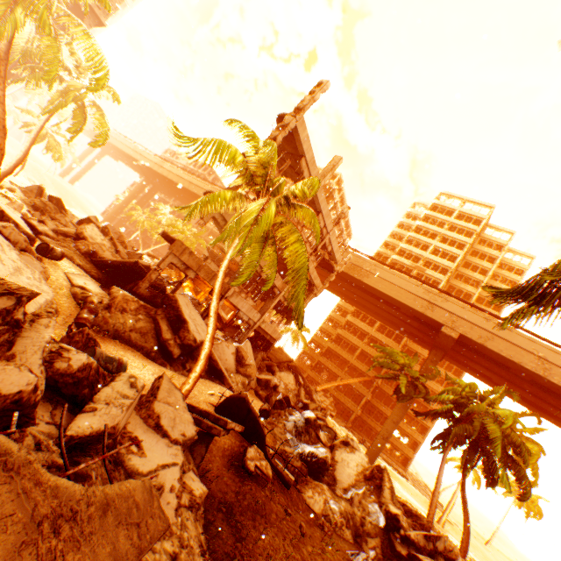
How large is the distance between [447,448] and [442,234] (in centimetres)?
4273

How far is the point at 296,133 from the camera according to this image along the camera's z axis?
15312mm

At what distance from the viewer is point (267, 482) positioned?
857cm

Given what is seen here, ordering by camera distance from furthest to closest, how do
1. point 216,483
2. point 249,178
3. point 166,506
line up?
1. point 249,178
2. point 216,483
3. point 166,506

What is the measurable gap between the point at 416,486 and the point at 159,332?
4658 centimetres

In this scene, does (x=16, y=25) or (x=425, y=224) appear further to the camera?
(x=425, y=224)

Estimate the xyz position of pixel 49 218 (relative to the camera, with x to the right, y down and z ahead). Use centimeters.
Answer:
(-1319, -353, 1602)

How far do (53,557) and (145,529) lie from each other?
1.17 m

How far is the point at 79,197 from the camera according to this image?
72000 mm

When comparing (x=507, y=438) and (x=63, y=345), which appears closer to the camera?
(x=63, y=345)

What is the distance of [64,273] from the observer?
11.0 metres

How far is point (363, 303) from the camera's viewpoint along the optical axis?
138 ft

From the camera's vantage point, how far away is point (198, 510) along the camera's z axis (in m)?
5.86

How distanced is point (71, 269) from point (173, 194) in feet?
218

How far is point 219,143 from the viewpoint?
7738 mm

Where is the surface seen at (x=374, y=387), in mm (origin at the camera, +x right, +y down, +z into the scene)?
(15621, 17655, 46500)

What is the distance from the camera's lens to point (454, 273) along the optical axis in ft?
177

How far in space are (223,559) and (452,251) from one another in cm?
5661

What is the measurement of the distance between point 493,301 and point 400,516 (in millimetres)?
8137

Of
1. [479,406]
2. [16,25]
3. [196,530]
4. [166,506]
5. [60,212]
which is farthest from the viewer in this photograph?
[479,406]

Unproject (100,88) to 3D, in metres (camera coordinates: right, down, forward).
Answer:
(-8.32, -8.89, 12.96)

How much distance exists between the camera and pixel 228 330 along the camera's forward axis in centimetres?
2492
